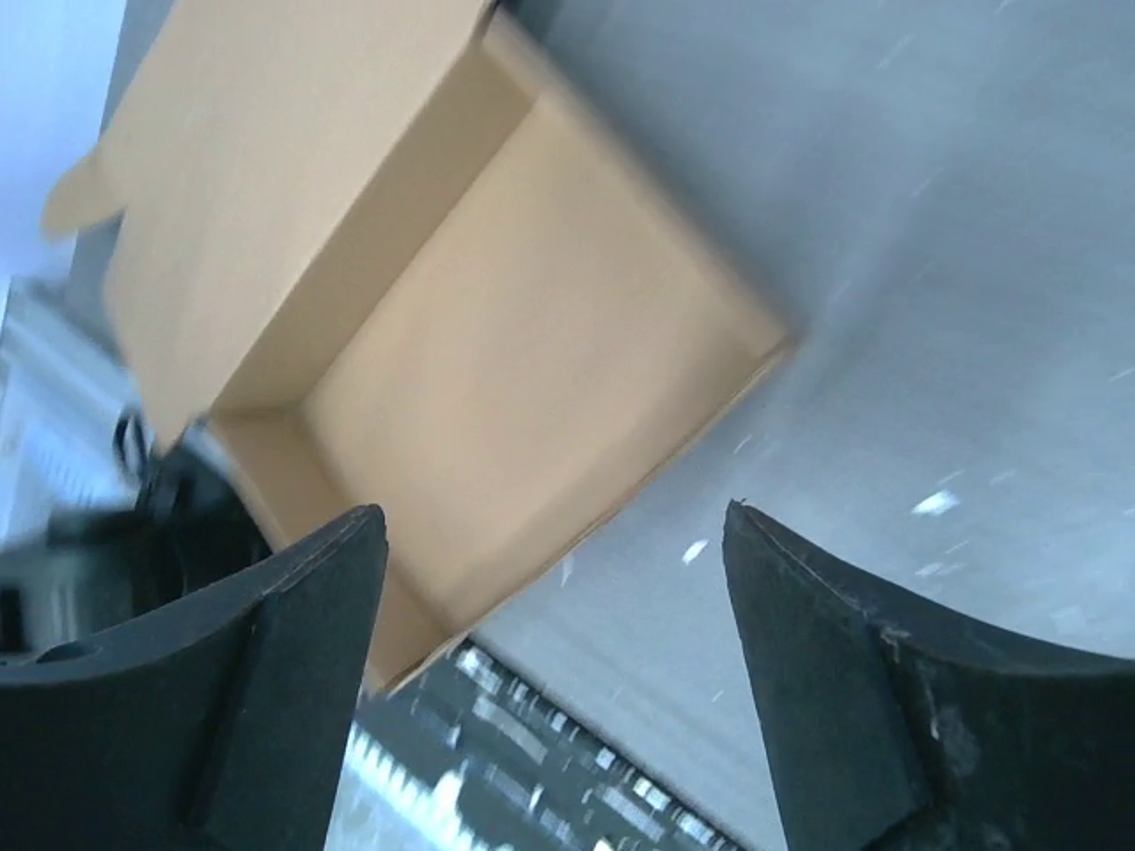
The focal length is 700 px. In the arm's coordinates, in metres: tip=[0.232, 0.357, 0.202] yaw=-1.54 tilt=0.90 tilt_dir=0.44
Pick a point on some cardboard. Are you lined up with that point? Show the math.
Cardboard: pixel (422, 296)
Where the gripper would land, going straight down: (742, 445)
Error right in the image ≈ -0.178 m
Error up in the image ≈ 0.078 m
Image right, in the arm's axes = (cos(yaw), sin(yaw)) = (cos(-1.54), sin(-1.54)) = (0.031, -1.000)
Image up, in the arm's axes = (-sin(yaw), cos(yaw)) = (1.000, 0.031)
Move = error right × image right + error up × image up = -0.178 × (0.031, -1.000) + 0.078 × (1.000, 0.031) = (0.072, 0.180) m
New position = tip + move = (0.232, 0.357) + (0.072, 0.180) = (0.304, 0.537) m
Length of the move = √(0.072² + 0.180²) = 0.194 m
Lined up (within 0.02 m)? 0.194 ≥ 0.02, so no
